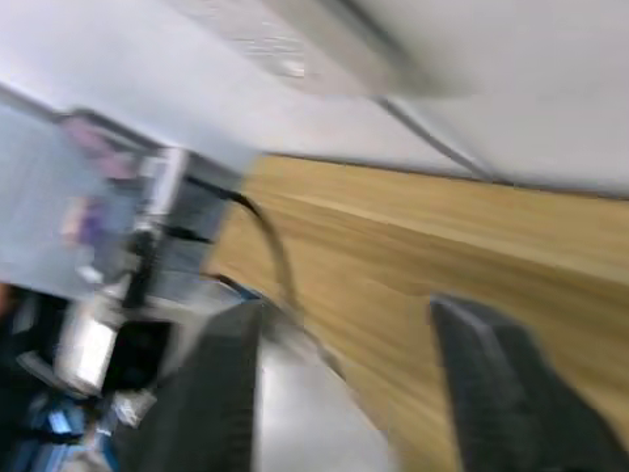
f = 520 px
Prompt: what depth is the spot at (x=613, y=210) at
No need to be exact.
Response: 368 mm

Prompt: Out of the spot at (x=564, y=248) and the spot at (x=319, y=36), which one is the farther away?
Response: the spot at (x=564, y=248)

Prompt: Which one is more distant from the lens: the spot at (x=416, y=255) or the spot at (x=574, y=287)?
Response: the spot at (x=416, y=255)

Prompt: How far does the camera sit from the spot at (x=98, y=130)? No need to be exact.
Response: 1189 mm

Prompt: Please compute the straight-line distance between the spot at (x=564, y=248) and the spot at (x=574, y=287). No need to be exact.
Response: 33 mm

